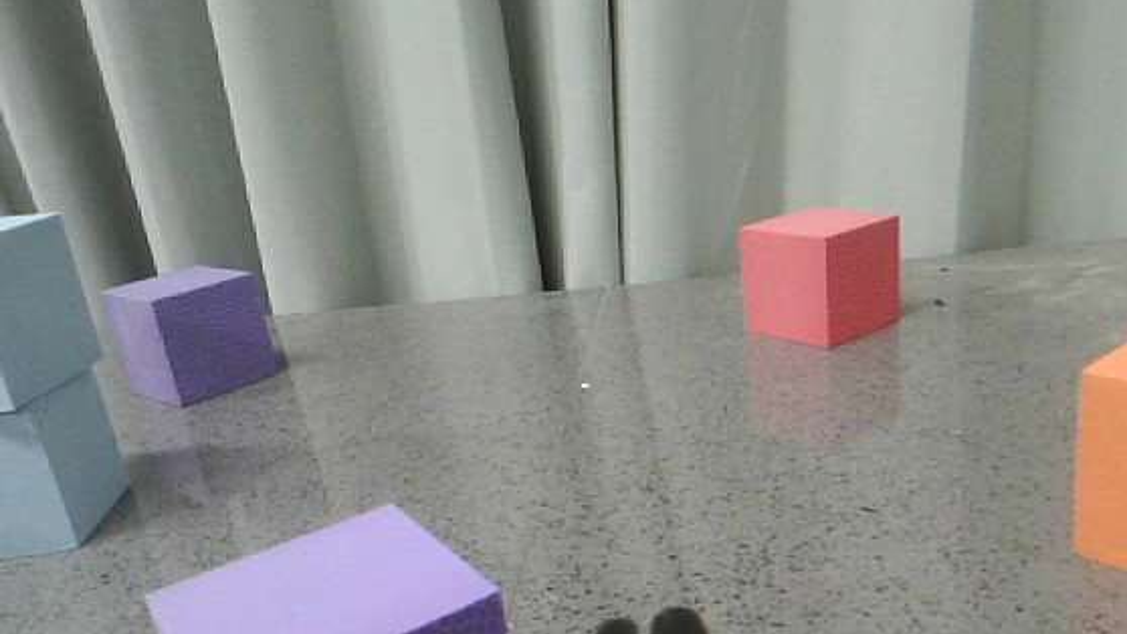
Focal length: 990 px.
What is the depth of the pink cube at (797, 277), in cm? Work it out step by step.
Real size ≈ 8.5 cm
Edge pixels: (742, 277), (899, 277)
Apparent size = 899 - 742 = 157 px
Distance = focal length * real size / apparent size = 990 * 8.5 / 157 = 53.6 cm
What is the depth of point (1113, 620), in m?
0.283
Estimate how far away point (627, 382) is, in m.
0.506
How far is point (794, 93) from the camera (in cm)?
69.7
